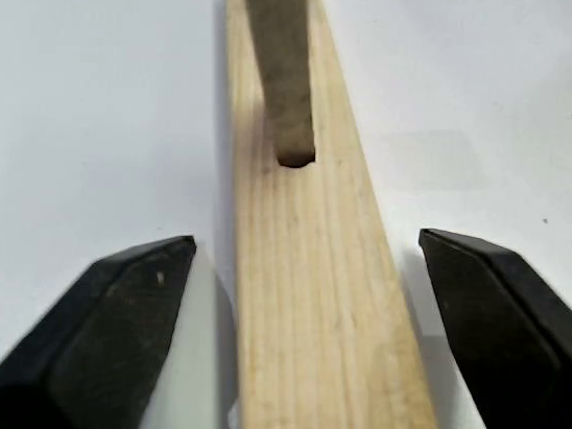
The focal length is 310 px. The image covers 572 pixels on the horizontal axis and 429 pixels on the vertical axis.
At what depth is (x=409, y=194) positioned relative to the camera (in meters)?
0.123

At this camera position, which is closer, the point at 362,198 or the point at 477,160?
the point at 362,198

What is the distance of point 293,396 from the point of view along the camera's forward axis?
2.57 inches

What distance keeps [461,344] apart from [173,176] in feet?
0.360

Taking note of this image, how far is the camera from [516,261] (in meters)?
0.068

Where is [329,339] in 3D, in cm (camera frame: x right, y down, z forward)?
(1.0, 2.9, 7.2)

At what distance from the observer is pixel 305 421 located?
0.207 feet

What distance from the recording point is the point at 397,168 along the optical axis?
0.421ft

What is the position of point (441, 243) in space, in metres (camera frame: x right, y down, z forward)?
(0.043, 0.008, 0.088)

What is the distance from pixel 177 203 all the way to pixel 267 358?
71 mm

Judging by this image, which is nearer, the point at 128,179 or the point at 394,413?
the point at 394,413

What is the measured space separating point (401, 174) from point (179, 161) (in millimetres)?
89

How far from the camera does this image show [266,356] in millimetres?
69

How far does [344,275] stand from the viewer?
78mm

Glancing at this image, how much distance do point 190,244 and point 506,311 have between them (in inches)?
3.17

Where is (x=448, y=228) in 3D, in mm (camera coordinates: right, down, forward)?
(59, 5, 116)

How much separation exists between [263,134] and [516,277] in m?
0.072

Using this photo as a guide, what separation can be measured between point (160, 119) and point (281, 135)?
0.264 feet

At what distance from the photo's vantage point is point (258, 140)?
95 mm

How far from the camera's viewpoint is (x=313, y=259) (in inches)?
3.15

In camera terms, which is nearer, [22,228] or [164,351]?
[164,351]
